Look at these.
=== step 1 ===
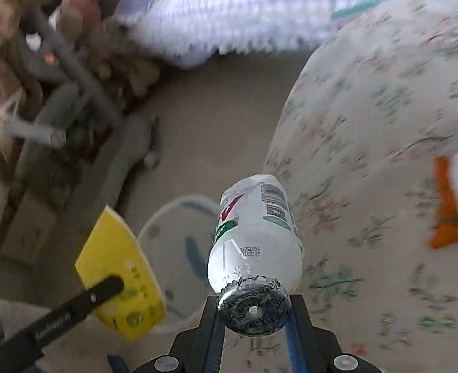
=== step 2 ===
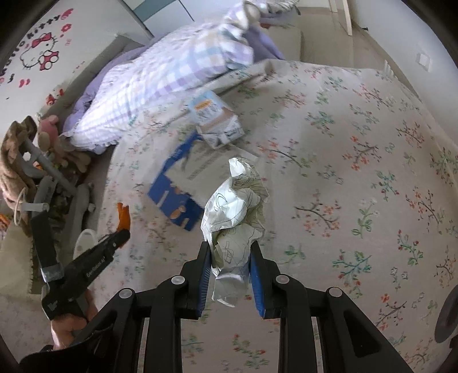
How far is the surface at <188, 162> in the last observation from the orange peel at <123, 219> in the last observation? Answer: Approximately 14.4 centimetres.
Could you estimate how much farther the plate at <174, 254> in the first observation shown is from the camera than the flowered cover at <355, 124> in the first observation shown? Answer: Approximately 18.8 centimetres.
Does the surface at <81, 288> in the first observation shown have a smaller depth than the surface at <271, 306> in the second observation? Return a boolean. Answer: False
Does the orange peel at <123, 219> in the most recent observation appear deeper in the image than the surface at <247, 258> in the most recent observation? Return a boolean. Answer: True
